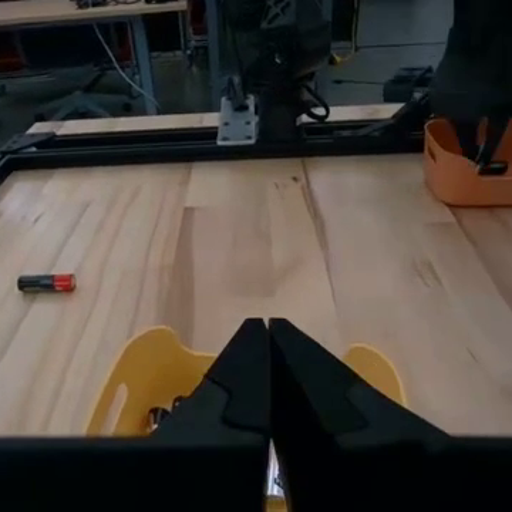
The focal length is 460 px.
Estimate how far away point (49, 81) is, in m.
3.38
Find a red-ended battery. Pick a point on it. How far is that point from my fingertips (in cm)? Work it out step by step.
Where the fingertips would meet: pixel (263, 340), depth ~ 11.0 cm
Red-ended battery: pixel (51, 282), depth ~ 40.4 cm
Ahead = object depth - fingertip depth = 40.4 - 11.0 = 29.4 cm
Right of the fingertips ~ -15.9 cm
Down from the fingertips ~ 0.0 cm
Distance = sqrt(ahead**2 + right**2 + down**2) = sqrt(29.4**2 + (-15.9)**2 + 0.0**2) = 33.4 cm
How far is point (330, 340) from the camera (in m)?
0.34
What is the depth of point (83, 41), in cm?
292.9
